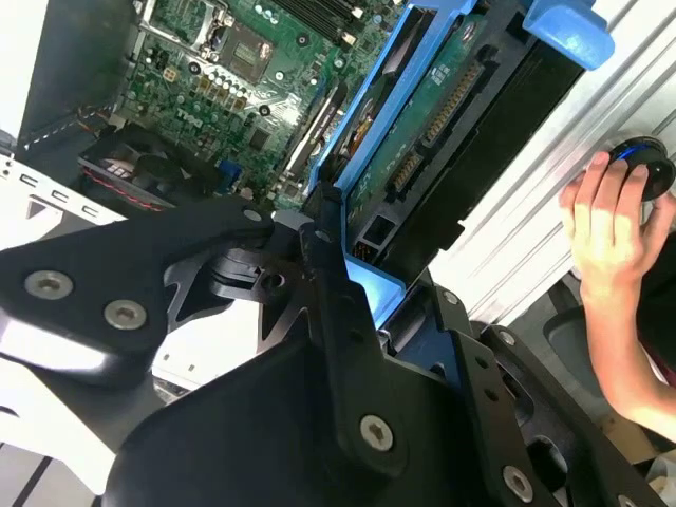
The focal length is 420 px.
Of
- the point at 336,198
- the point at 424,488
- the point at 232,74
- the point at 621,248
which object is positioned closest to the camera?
the point at 424,488

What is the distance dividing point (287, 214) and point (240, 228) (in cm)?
2.6

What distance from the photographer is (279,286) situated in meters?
0.108

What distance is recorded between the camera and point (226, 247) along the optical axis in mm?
101

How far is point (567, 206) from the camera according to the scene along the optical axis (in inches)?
18.05

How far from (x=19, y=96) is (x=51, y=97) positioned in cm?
3.0

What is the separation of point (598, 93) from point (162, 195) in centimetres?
42.4

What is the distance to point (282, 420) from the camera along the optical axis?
67 millimetres

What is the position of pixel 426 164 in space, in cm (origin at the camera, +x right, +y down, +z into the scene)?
(2.6, -2.5, 11.9)

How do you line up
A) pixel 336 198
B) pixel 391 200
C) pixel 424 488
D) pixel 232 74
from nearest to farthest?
pixel 424 488
pixel 391 200
pixel 336 198
pixel 232 74

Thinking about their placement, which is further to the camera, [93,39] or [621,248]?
[621,248]

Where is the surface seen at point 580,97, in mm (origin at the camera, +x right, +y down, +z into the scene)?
(247, -155, 418)

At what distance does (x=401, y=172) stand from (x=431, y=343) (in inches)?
1.93

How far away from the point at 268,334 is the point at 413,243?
52 millimetres

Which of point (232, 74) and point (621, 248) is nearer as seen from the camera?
point (232, 74)

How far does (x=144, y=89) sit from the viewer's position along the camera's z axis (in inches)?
15.85

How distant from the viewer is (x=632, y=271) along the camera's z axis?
1.495ft

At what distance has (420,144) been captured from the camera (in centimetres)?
11.8

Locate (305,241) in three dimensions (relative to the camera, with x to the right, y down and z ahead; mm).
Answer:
(-8, -3, 115)

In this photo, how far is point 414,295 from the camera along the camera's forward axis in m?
0.132

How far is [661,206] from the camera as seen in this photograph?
423 mm

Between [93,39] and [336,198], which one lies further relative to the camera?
[93,39]

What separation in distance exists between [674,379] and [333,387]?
0.969m
